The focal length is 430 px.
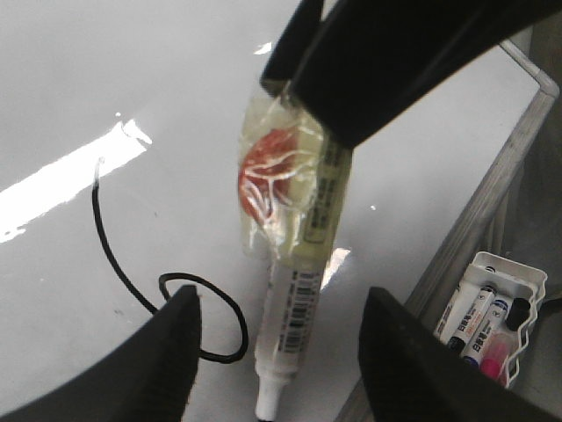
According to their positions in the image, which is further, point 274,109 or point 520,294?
point 520,294

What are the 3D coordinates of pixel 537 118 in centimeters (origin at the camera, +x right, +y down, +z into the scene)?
(23.8, -7.0, 40.6)

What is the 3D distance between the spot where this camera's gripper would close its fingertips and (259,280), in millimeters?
103

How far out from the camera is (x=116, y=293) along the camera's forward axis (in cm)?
18.8

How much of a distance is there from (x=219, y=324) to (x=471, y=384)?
0.474 feet

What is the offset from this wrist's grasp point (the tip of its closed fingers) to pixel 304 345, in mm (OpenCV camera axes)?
(7, 8, 2)

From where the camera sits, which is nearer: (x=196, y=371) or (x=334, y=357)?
(x=196, y=371)

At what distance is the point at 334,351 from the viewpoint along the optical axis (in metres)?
0.22

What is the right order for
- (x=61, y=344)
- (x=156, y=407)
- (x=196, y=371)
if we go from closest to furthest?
(x=156, y=407), (x=196, y=371), (x=61, y=344)

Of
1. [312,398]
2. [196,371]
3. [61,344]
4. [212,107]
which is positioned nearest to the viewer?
[196,371]

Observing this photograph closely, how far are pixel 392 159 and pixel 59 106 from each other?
209 millimetres

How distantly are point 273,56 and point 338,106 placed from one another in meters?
0.03

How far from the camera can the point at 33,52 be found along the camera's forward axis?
0.728ft

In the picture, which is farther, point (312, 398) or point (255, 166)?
point (312, 398)

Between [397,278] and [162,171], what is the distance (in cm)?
14.8

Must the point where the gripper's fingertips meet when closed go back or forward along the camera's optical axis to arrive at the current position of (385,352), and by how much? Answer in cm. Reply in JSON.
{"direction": "back", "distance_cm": 2.3}

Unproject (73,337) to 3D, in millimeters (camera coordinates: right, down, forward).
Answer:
(-83, 57, 175)

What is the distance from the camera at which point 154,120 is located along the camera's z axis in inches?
9.21

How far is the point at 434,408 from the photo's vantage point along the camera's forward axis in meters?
0.07

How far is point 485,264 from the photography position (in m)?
0.61

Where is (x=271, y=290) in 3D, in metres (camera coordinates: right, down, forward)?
(-0.003, 0.026, 0.114)

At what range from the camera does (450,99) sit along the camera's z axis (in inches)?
14.59

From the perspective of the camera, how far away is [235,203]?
0.760 feet

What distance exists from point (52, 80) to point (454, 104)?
30.3 cm

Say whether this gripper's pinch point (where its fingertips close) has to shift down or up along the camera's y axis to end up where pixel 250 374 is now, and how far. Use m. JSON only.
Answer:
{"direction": "down", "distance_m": 0.049}

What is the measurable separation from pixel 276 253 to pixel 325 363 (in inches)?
4.91

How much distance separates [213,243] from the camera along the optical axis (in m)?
0.22
